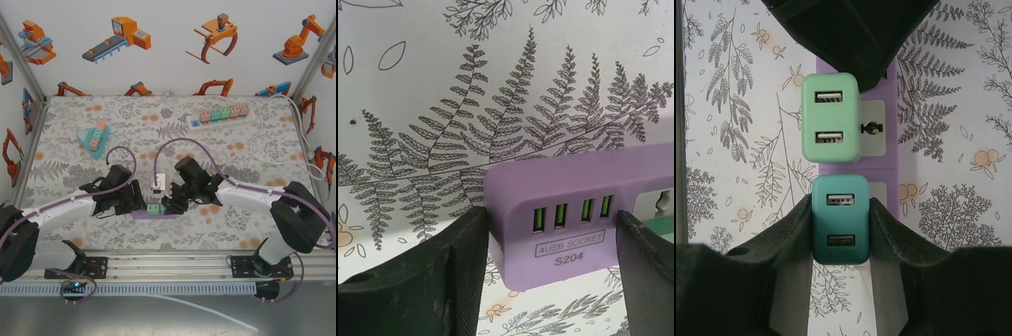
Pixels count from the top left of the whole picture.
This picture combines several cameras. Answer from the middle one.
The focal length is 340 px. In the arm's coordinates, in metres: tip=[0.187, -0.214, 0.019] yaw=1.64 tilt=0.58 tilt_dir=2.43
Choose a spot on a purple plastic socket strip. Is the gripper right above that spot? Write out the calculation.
Purple plastic socket strip: pixel (560, 258)
Going straight down, the gripper lands at: (551, 215)
Error right in the image ≈ 0.000 m
Error up in the image ≈ -0.016 m
Image right, in the arm's axes = (cos(yaw), sin(yaw)) = (cos(1.64), sin(1.64)) = (-0.069, 0.998)
Image up, in the arm's axes = (-sin(yaw), cos(yaw)) = (-0.998, -0.069)
Move = error right · image right + error up · image up = 0.000 · (-0.069, 0.998) + (-0.016) · (-0.998, -0.069) = (0.016, 0.001) m
New position = tip + move = (0.187, -0.214) + (0.016, 0.001) = (0.203, -0.213) m
Length of the move = √(0.016² + 0.001²) = 0.016 m
Lined up (within 0.02 m)? 0.016 < 0.02, so yes
